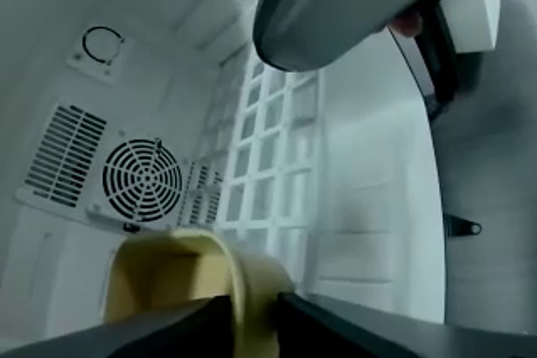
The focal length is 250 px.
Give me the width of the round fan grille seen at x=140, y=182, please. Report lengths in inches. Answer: 3.1 in
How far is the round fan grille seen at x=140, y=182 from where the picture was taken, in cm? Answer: 23.1 cm
